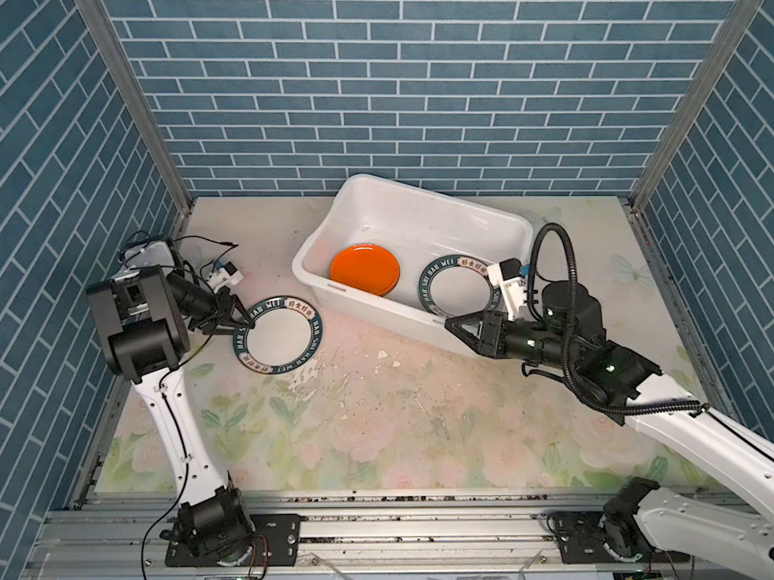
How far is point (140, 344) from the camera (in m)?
0.615
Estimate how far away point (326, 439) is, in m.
0.852
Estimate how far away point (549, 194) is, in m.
1.263
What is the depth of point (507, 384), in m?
0.921
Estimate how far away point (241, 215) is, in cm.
121.8
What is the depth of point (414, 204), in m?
1.078
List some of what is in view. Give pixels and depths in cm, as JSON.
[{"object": "orange plate", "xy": [372, 268], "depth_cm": 106.3}]
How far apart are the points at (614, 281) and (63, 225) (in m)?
1.108
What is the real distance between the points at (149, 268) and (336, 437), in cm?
43.8
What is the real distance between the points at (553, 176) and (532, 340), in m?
0.684
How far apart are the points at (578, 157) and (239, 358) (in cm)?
90.7
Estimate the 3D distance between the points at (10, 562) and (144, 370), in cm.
39.2
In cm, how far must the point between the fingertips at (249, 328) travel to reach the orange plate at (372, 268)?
29.0
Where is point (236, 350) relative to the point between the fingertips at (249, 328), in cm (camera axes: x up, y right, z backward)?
-3.8, -1.5, 3.5
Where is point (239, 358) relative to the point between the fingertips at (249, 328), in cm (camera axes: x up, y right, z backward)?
-5.1, -0.7, 4.1
